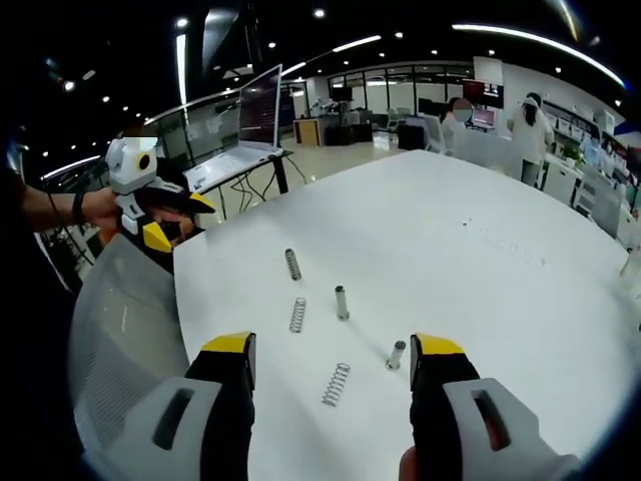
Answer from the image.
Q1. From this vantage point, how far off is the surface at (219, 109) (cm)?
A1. That's 459.6 centimeters.

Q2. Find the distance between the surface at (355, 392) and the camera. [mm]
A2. It's 194 millimeters away.

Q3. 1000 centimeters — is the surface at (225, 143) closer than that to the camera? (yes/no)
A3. Yes.

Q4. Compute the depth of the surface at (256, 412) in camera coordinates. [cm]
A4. Around 17.8 centimeters.

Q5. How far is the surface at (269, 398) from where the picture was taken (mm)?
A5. Roughly 193 millimeters.

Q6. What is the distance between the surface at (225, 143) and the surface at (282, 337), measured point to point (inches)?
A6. Looks like 247.9 inches.

